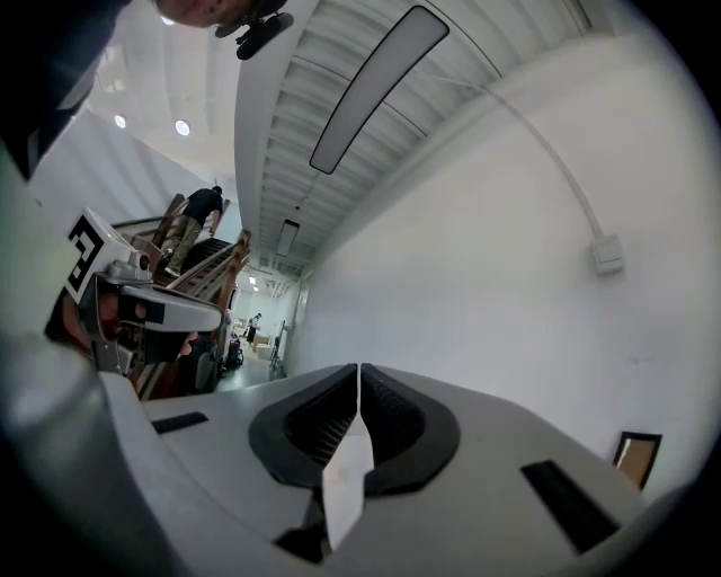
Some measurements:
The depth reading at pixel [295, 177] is 5.3 ft.
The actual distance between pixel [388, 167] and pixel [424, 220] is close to 3.0 ft.
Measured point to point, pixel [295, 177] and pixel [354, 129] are 3.5 ft apart.
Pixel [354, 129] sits 2.6 ft from the camera.
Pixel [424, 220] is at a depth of 2.9 ft.
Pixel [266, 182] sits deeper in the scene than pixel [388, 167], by 0.9 ft.
